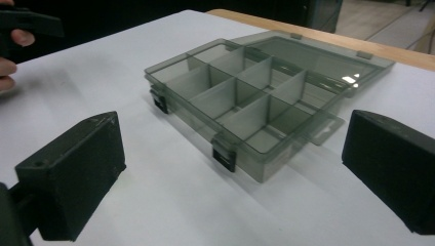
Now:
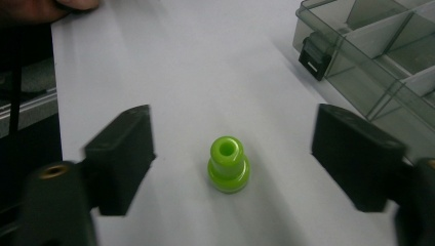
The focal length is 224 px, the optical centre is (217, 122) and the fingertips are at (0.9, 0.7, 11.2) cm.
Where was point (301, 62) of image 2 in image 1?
[156, 105]
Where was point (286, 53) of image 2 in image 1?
[150, 102]
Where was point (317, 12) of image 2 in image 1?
[155, 75]
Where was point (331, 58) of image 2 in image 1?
[165, 99]
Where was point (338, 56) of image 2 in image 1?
[170, 98]
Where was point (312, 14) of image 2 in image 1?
[151, 76]
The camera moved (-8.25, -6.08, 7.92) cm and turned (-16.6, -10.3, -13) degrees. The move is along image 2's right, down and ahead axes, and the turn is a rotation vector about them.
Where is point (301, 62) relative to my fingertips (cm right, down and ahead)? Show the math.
Same point in image 1: (156, 105)
Lens distortion: small
With the camera's turn undone = (156, 105) rotated by (16.6, 10.3, 13) degrees = (208, 29)
Disparity in x = 208 − 301 = -93 px
Pixels from centre = 208 − 217 = -9 px
Depth = (focal length × move right − pixels from centre × move ahead) ÷ disparity = (224 × (-8.25) − (-9) × 7.92) ÷ (-93) = (-1848 − (-71.28)) ÷ (-93) = -1776.72 ÷ (-93) = 19.1 cm
Right of the camera = (x − centre x) × depth ÷ focal length = (301 − 217) × 19.1 ÷ 224 = 7.2 cm
Down from the camera = (y − centre y) × depth ÷ focal length = (62 − 122) × 19.1 ÷ 224 = -5.1 cm
Offset = (right, down, depth) − fingertips = (7.2, -5.1, 19.1) − (0.9, 0.7, 11.2) = (6.3, -5.8, 7.9) cm
Between the fingers? no
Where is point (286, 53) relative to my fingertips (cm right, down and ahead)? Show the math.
Same point in image 1: (150, 102)
Lens distortion: small
With the camera's turn undone = (150, 102) rotated by (16.6, 10.3, 13) degrees = (202, 24)
Disparity in x = 202 − 286 = -84 px
Pixels from centre = 202 − 217 = -15 px
Depth = (focal length × move right − pixels from centre × move ahead) ÷ disparity = (224 × (-8.25) − (-15) × 7.92) ÷ (-84) = (-1848 − (-118.8)) ÷ (-84) = -1729.2 ÷ (-84) = 20.6 cm
Right of the camera = (x − centre x) × depth ÷ focal length = (286 − 217) × 20.6 ÷ 224 = 6.3 cm
Down from the camera = (y − centre y) × depth ÷ focal length = (53 − 122) × 20.6 ÷ 224 = -6.3 cm
Offset = (right, down, depth) − fingertips = (6.3, -6.3, 20.6) − (0.9, 0.7, 11.2) = (5.4, -7.0, 9.4) cm
Between the fingers? no
